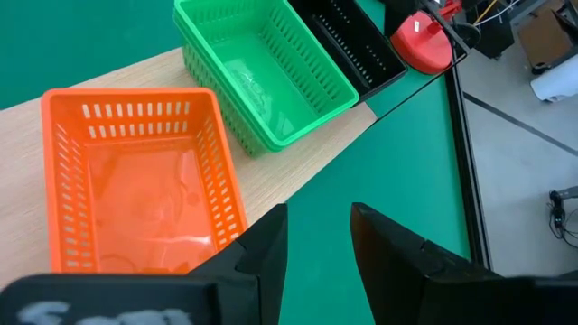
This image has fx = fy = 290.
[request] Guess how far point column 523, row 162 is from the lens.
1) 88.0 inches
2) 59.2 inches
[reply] 1) 88.0 inches
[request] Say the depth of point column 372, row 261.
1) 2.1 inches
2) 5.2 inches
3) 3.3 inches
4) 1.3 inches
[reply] 3) 3.3 inches
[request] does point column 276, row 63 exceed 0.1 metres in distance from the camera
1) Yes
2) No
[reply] 1) Yes
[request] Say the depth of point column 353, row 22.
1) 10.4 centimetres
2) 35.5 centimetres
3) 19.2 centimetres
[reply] 2) 35.5 centimetres
